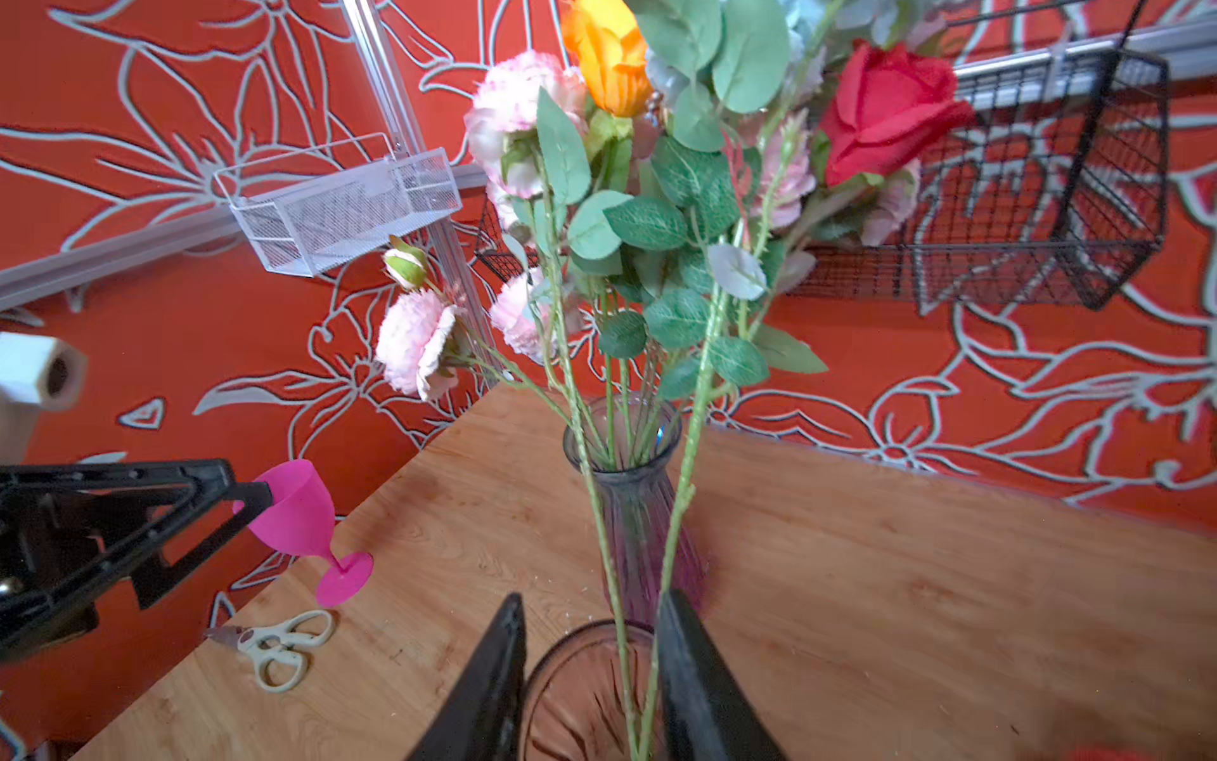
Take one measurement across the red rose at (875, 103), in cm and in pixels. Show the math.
Real size ~ 4.7 cm
Edges: (848, 61), (910, 159)
Apparent size = sqrt((910 - 848)**2 + (159 - 61)**2) = 116 px
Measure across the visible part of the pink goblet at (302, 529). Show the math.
Real size ~ 18.7 cm
Edges: (265, 471), (347, 599)
Apparent size = sqrt((347 - 265)**2 + (599 - 471)**2) = 152 px
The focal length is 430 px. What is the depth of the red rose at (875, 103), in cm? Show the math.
Depth = focal length * real size / apparent size = 430 * 4.7 / 116 = 17.4 cm
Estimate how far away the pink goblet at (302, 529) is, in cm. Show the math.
Depth = focal length * real size / apparent size = 430 * 18.7 / 152 = 52.9 cm
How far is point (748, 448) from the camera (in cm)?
61.2
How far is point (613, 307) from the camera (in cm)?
31.5
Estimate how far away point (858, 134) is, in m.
0.185
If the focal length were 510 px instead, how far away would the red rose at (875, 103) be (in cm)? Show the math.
Depth = focal length * real size / apparent size = 510 * 4.7 / 116 = 20.7 cm
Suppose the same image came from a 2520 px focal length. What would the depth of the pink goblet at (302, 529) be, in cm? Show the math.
Depth = focal length * real size / apparent size = 2520 * 18.7 / 152 = 310.0 cm
